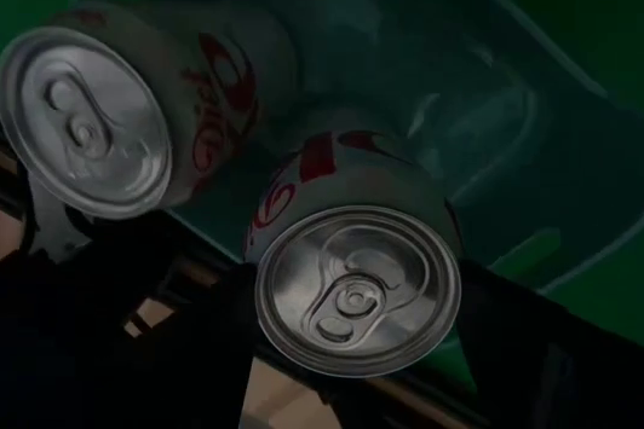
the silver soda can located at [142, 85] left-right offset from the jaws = Left: 0.054 m
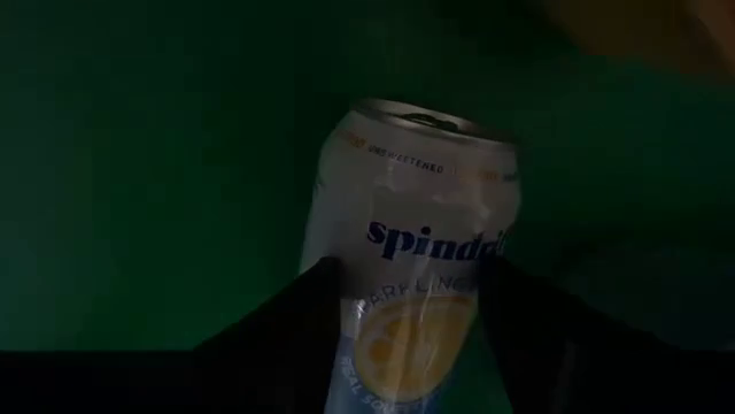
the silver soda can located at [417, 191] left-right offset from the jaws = Right: 0.002 m
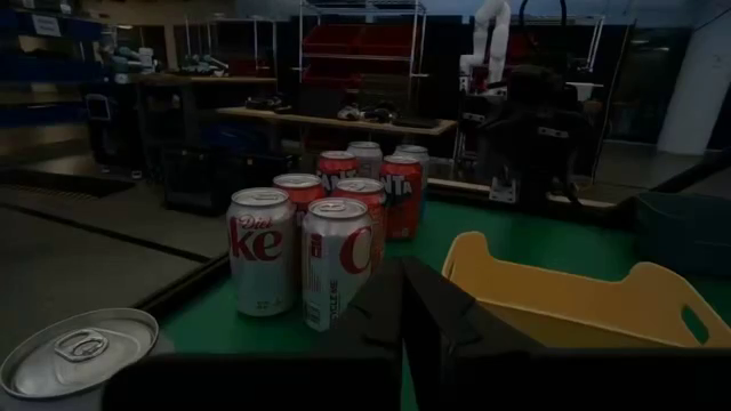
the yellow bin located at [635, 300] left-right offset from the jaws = Right: 0.251 m
